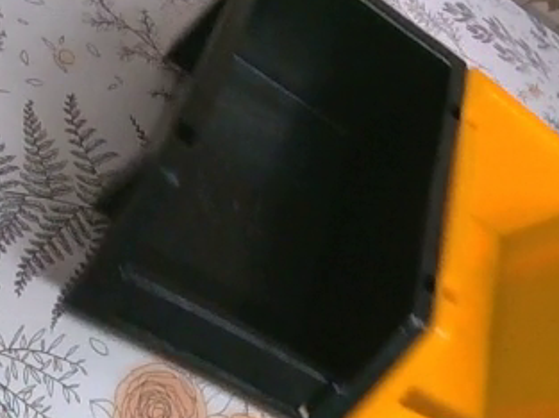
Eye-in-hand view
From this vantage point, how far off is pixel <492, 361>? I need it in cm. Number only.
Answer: 39.1
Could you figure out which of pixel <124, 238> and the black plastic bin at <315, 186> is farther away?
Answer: black plastic bin at <315, 186>
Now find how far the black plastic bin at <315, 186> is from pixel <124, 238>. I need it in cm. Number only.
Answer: 14.9
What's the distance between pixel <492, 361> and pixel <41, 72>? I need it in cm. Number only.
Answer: 27.7
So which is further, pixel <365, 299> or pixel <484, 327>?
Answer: pixel <484, 327>
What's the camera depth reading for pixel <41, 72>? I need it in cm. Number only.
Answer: 29.5
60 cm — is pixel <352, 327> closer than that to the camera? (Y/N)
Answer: Y
